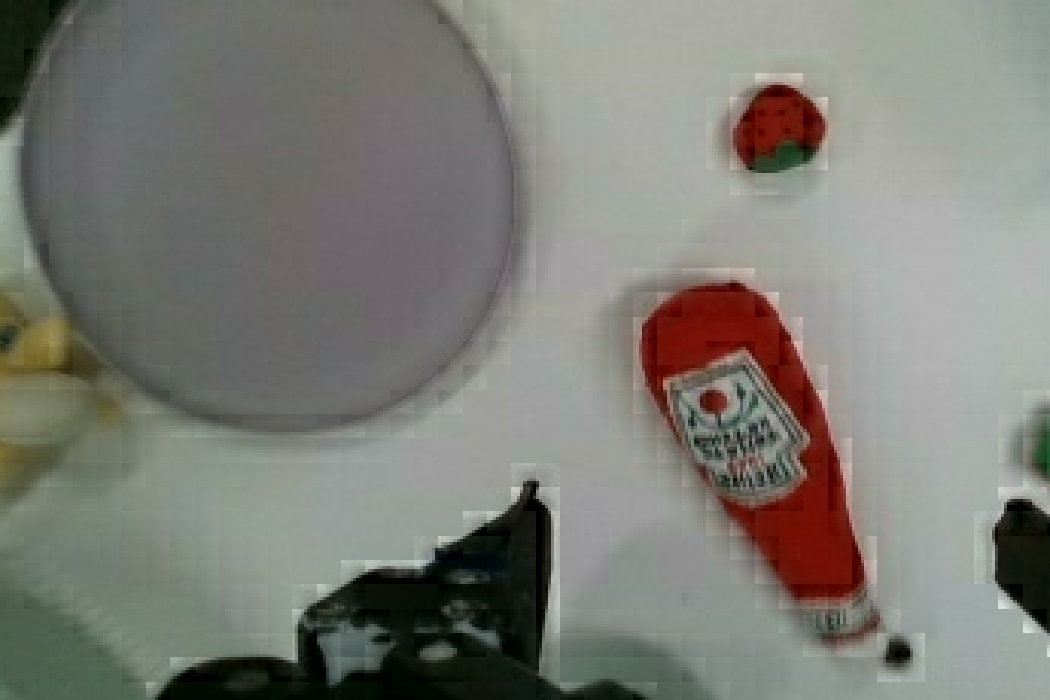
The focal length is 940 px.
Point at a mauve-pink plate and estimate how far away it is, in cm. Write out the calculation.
Position in the image: (263, 196)
Endpoints: (25, 216), (518, 216)
Span in the image = 518 - 25 = 493 px
Actual span ≈ 22.1 cm
Depth = focal length · actual span / span in the image = 940 · 22.1 / 493 = 42.1 cm
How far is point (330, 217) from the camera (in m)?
0.44
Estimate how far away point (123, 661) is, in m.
0.46
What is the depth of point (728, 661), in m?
0.47
